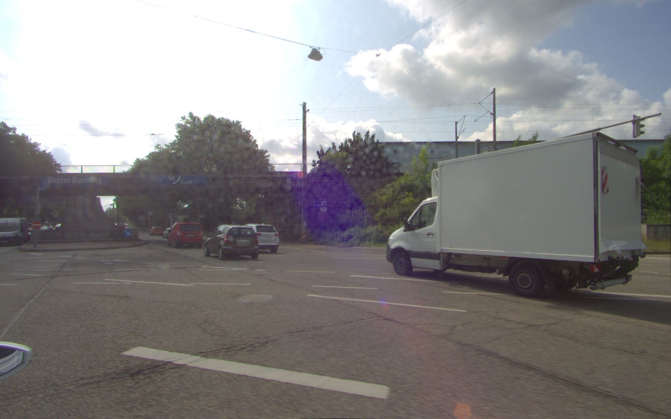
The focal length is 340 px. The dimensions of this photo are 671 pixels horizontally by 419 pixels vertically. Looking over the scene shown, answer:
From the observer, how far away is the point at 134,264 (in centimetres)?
1529

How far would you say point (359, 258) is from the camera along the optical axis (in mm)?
17918

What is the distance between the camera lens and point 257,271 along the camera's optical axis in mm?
12198

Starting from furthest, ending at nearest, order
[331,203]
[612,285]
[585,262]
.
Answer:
[331,203] > [612,285] > [585,262]

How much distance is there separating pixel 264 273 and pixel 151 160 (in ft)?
229

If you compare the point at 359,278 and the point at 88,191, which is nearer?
the point at 359,278

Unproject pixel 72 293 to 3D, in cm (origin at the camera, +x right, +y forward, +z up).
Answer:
(-611, 797, -174)

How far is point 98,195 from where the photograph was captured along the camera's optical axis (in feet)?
128

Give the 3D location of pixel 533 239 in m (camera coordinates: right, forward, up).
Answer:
(3.98, 6.90, -0.45)

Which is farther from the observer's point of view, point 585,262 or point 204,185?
point 204,185

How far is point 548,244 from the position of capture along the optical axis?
6.70 m

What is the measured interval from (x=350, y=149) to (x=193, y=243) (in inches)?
1381

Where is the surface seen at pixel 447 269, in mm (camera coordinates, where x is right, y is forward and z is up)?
(3029, 9321, -1408)

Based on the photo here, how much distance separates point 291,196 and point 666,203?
107 ft

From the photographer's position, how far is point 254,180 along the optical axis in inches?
1372

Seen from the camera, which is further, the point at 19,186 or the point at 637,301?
the point at 19,186

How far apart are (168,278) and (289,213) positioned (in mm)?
24330

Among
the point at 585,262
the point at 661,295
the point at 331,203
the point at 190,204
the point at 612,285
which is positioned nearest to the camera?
the point at 585,262

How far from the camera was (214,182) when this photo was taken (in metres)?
35.3

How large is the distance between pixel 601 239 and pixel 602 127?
11509mm

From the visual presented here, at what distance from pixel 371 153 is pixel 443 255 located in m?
44.4

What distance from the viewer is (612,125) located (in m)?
14.7

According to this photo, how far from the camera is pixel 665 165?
85.6 feet
